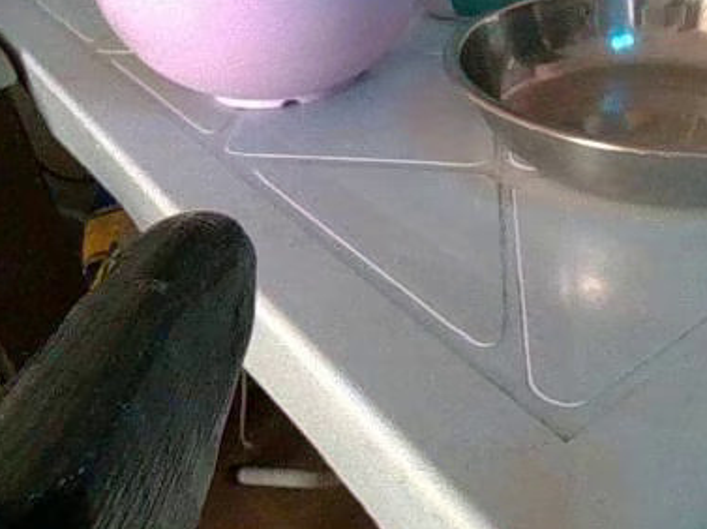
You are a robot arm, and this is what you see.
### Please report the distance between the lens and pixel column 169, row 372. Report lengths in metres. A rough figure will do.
about 0.07 metres

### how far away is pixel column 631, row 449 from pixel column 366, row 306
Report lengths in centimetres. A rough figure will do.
about 8 centimetres

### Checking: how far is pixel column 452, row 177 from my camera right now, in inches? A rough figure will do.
about 10 inches

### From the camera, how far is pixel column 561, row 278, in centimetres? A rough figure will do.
about 20 centimetres

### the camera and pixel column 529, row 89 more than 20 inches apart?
no

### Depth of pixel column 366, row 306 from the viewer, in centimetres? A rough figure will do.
about 20 centimetres

